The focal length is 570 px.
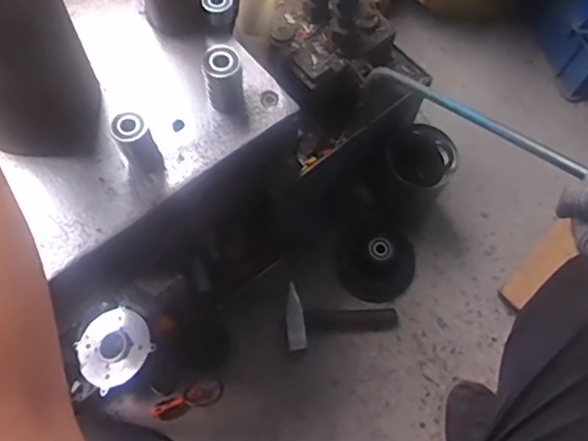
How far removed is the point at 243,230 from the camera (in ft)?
3.146

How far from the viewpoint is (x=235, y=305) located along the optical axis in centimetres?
95.4

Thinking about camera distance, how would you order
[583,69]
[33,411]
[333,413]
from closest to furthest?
1. [33,411]
2. [333,413]
3. [583,69]

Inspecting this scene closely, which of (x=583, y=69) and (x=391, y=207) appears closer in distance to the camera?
(x=391, y=207)

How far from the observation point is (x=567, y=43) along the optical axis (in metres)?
1.154

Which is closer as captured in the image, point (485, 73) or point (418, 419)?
point (418, 419)

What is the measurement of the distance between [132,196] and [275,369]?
47.0 cm

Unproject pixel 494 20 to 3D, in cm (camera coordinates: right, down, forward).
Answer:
(43.7, -43.5, 124.8)

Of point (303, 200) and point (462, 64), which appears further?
point (462, 64)

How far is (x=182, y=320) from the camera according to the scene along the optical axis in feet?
3.045

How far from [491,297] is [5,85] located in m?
0.856

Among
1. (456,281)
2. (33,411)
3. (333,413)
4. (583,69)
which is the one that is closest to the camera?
(33,411)

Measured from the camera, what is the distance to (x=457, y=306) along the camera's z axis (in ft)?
3.379

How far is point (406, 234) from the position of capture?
1054mm

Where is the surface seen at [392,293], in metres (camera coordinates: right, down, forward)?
(0.172, 0.128, 1.005)

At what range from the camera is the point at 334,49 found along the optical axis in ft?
2.543

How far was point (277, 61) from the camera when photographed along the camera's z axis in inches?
30.45

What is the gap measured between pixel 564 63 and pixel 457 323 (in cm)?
61.5

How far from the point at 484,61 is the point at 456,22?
0.106m

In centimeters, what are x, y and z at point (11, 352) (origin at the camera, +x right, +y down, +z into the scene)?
(-11.9, 5.6, 24.1)

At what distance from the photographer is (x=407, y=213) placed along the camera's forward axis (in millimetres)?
1062

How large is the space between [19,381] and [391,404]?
0.799m

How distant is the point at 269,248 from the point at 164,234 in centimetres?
17.5
